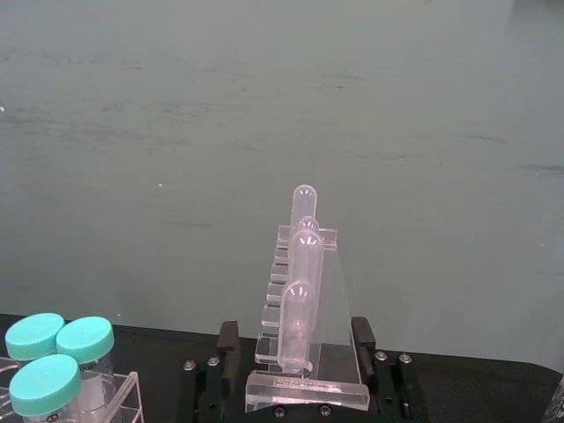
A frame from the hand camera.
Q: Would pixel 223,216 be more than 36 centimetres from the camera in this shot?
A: Yes
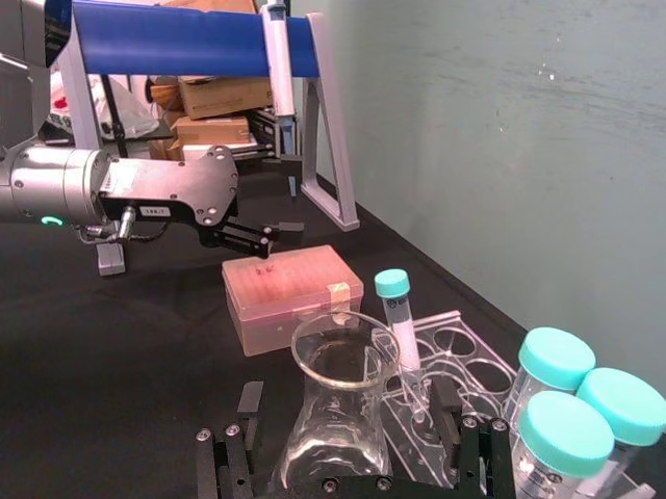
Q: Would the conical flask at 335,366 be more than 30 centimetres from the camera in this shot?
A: No
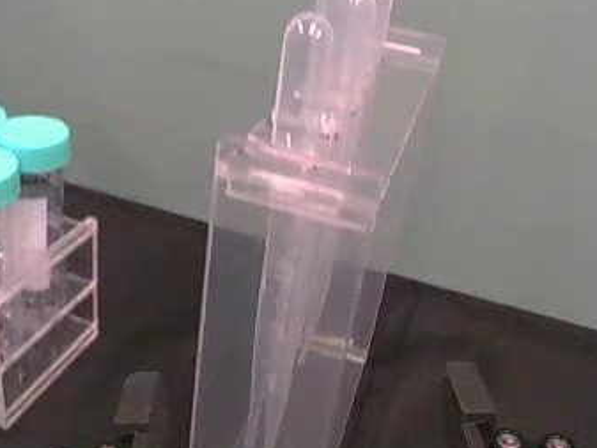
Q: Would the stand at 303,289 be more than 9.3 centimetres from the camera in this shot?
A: Yes
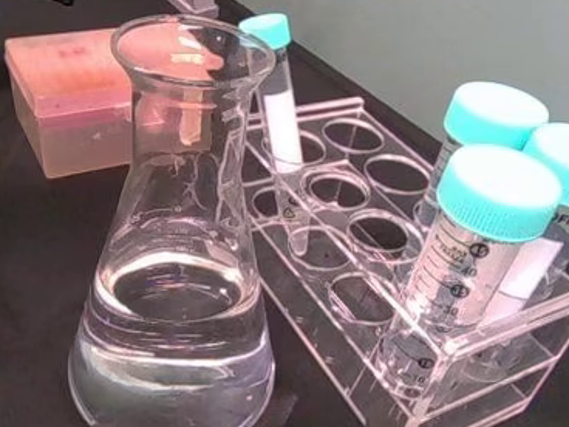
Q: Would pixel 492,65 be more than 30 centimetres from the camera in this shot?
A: Yes
